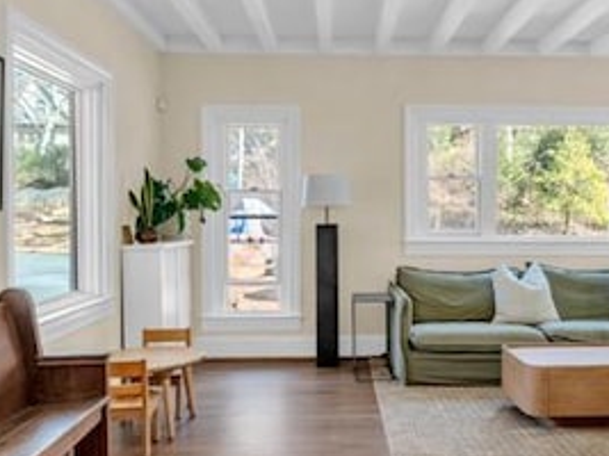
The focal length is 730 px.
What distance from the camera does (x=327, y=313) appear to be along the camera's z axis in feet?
19.7

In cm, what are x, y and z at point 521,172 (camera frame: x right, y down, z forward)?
(192, -49, 627)

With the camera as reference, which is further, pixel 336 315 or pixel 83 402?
pixel 336 315

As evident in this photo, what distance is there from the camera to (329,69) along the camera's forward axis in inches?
249

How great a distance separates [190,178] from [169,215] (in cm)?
73

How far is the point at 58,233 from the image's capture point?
4606 millimetres

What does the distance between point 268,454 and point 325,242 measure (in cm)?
247

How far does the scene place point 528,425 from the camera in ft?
13.7

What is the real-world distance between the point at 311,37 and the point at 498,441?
12.0 ft

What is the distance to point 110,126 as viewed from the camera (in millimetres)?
4983

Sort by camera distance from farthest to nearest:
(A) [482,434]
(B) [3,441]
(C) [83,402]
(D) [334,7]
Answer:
(D) [334,7]
(A) [482,434]
(C) [83,402]
(B) [3,441]

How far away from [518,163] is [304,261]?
6.78 feet

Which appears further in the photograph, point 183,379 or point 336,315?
point 336,315

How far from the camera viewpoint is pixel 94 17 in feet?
15.4

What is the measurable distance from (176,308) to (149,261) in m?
0.51

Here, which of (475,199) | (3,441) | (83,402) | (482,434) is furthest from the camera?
(475,199)

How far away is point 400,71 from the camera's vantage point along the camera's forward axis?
6.28m

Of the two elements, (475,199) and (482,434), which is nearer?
(482,434)

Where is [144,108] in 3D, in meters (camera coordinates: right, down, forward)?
(-1.23, -0.94, 5.88)

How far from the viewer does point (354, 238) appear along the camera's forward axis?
633 cm

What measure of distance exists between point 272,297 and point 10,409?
3394 mm

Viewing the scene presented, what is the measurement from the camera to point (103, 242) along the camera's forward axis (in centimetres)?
494

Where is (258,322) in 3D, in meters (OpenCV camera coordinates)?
(-0.37, 0.82, 6.38)
